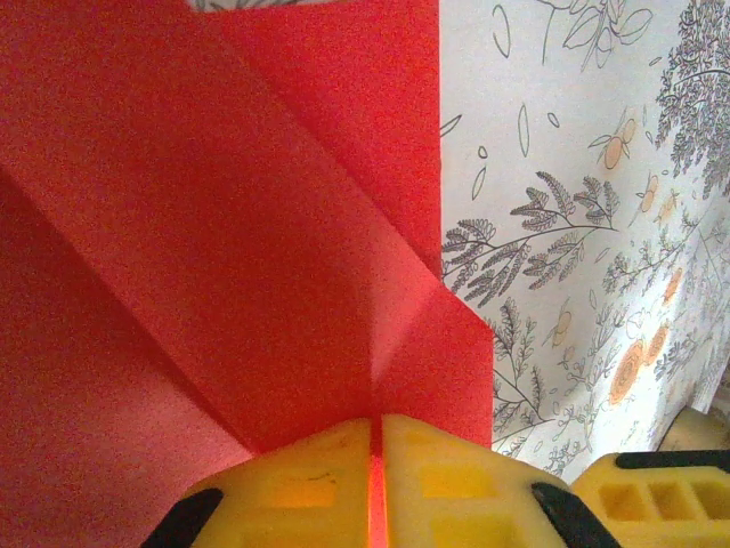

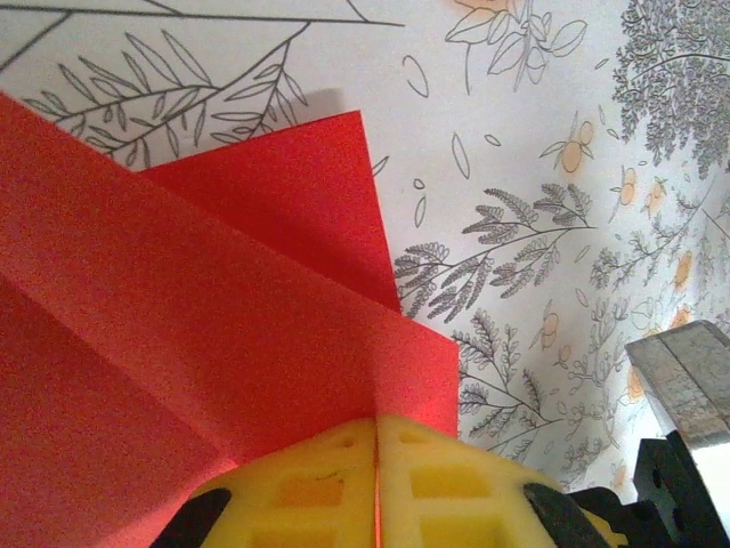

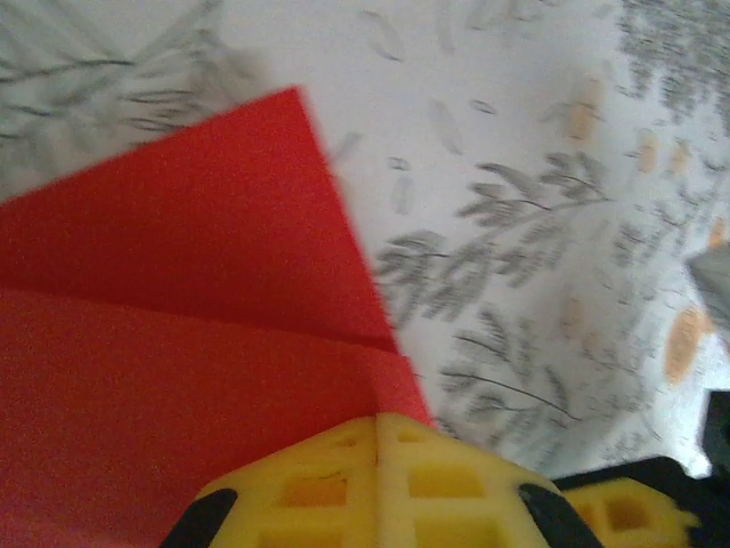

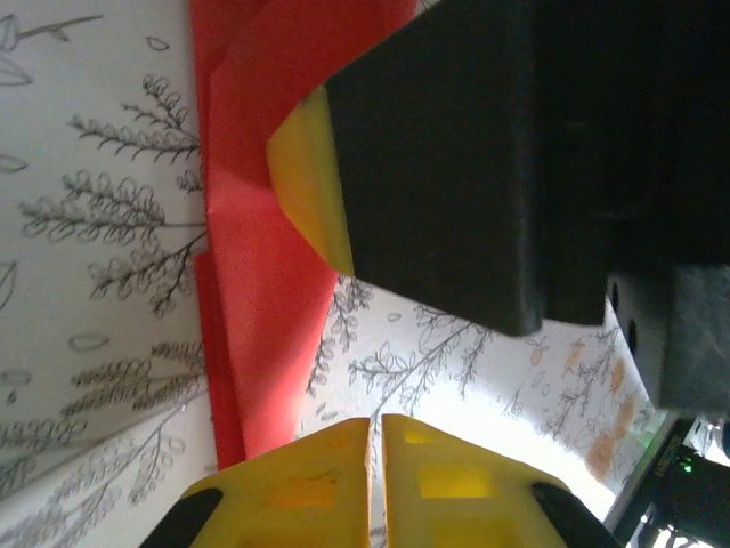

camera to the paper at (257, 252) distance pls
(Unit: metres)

0.113 m

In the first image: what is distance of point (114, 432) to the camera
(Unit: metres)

0.068 m

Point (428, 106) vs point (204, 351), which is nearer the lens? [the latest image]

point (428, 106)

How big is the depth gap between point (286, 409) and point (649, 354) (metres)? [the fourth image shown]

0.056 m

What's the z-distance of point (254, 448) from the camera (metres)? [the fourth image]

0.118 m

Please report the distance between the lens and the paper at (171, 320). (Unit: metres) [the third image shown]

0.070 m

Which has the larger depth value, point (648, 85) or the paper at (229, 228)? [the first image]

point (648, 85)

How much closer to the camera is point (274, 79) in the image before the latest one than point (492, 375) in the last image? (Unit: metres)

0.112 m

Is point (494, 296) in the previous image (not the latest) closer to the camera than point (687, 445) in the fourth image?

yes

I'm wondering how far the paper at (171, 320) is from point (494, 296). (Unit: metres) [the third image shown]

0.083 m

